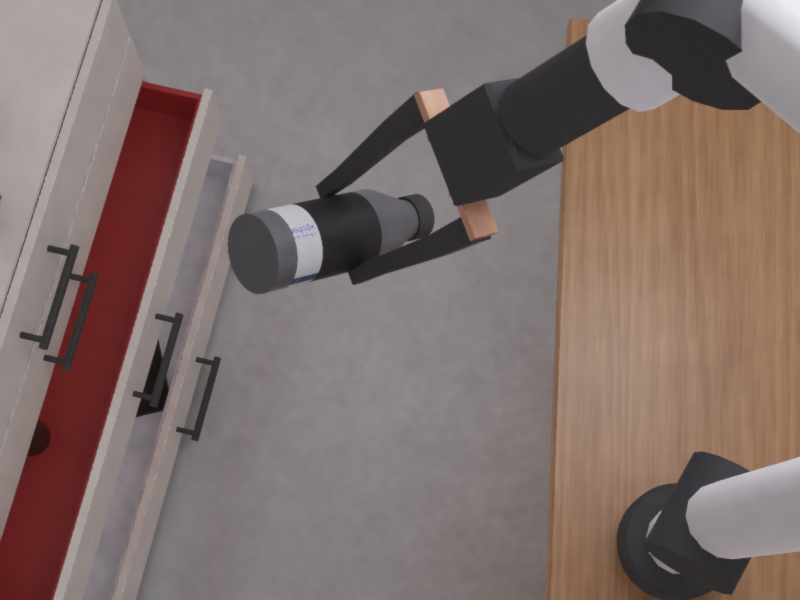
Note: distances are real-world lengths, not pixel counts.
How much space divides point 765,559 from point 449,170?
0.571 m

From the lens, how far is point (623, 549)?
1.175 metres

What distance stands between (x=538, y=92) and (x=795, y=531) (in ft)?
0.996

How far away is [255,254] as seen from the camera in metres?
0.865

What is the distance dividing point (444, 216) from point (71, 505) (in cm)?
74.0

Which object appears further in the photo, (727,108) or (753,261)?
(753,261)

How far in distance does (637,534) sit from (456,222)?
0.455 m

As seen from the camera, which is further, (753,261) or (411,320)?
(411,320)

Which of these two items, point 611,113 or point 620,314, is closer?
point 611,113

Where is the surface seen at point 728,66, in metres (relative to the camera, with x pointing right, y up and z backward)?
(0.148, 0.106, -0.645)

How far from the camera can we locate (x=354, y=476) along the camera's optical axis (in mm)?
2137

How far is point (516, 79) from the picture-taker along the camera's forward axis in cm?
78.5

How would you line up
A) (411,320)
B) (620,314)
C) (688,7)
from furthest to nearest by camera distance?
(411,320) > (620,314) > (688,7)

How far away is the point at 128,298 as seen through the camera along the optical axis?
1957mm

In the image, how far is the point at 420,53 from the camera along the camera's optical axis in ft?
7.612

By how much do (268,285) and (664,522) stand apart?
365 mm

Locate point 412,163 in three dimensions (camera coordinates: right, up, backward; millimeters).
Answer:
(20, 217, -2270)

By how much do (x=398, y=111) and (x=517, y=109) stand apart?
0.108m

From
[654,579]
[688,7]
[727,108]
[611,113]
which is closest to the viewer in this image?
[688,7]

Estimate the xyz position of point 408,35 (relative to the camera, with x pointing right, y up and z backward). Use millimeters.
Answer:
(14, 431, -2329)

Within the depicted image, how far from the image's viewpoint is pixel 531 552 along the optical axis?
2108mm

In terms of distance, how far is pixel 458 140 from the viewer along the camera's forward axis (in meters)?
0.792

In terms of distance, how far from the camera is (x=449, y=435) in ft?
7.066
